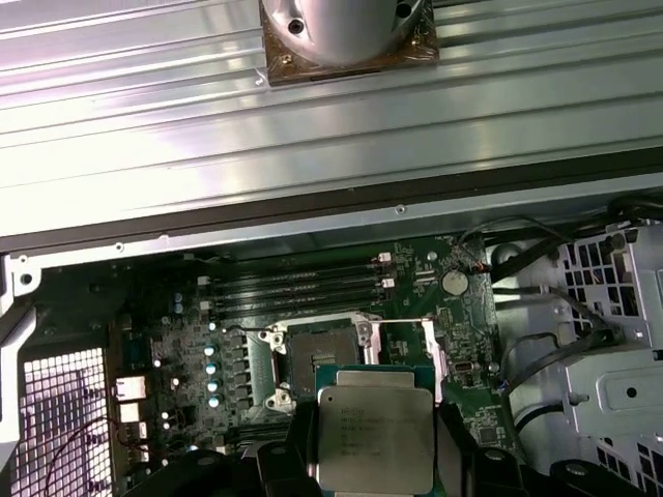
Input: how far the spot at (456, 152) from the cpu at (372, 439)
A. 50.7 cm
B. 16.9 cm
C. 29.3 cm
D. 87.7 cm
Output: C.
Input: Is the spot at (465, 405) at less than 80 cm from the camera?
A. Yes
B. No
Output: A.
Input: what's the real distance the spot at (63, 169) to the spot at (465, 405)
A. 42.2 cm
B. 29.9 cm
Output: A.
Input: Of the two, the spot at (526, 146) and the cpu at (372, 439), which one is farther back?
A. the spot at (526, 146)
B. the cpu at (372, 439)
Output: A.
Input: Compute the depth of the spot at (395, 432) in camera coordinates.
A. 42.1 cm
B. 29.4 cm
C. 20.5 cm
D. 14.3 cm
Output: D.
